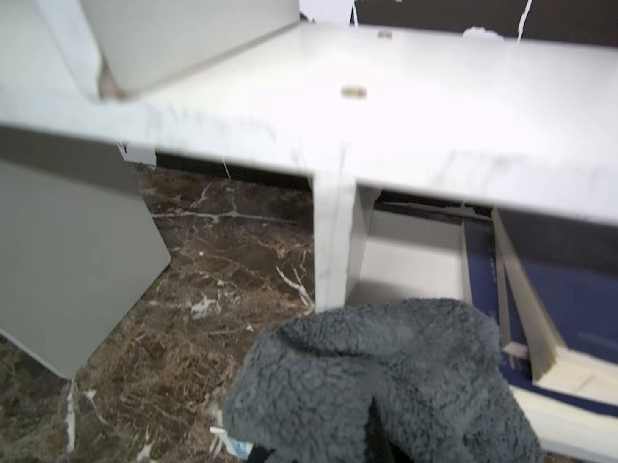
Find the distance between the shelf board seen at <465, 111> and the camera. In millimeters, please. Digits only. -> 84
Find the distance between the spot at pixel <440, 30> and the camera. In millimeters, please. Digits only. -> 337
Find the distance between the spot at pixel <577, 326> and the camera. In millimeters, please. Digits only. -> 131
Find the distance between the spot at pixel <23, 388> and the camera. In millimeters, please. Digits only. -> 290
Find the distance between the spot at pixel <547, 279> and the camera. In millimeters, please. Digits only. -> 156
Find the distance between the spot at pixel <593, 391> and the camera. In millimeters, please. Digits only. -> 122
